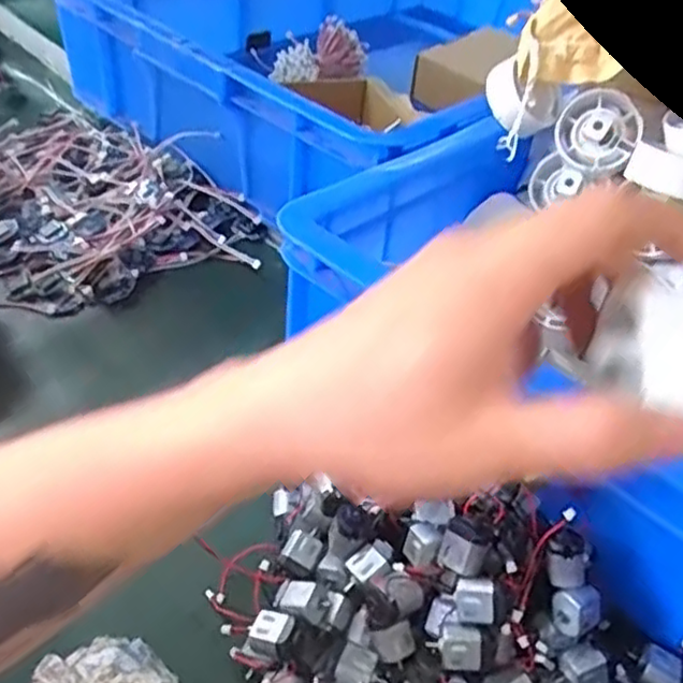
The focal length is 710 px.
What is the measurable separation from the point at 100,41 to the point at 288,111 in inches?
10.01

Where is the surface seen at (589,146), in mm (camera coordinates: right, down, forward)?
(168, -132, 485)

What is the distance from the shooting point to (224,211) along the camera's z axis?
60.9cm

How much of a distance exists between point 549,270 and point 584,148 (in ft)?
1.050

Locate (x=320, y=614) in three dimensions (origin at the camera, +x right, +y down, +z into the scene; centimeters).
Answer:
(-1.0, 13.2, 34.4)

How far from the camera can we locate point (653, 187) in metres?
0.456

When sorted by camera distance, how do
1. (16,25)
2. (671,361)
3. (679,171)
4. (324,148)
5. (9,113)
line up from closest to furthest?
(671,361)
(679,171)
(324,148)
(9,113)
(16,25)

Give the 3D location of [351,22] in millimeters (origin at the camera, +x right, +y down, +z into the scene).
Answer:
(14, -429, 959)

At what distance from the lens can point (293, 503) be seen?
0.400 meters

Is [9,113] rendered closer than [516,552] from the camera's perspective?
No

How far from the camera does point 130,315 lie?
54.5 centimetres

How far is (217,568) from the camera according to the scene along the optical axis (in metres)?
0.386

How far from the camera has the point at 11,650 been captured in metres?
0.248

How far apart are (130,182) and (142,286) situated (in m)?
0.108

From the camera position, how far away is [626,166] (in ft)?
1.537

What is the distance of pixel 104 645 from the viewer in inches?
14.10

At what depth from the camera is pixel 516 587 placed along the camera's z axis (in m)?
0.321

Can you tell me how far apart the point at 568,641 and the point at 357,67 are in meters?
0.633

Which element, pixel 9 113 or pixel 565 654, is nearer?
pixel 565 654

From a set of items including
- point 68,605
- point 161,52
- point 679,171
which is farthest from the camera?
point 161,52

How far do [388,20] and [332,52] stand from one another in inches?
11.06

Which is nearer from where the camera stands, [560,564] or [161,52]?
[560,564]

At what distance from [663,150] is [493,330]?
0.322 meters
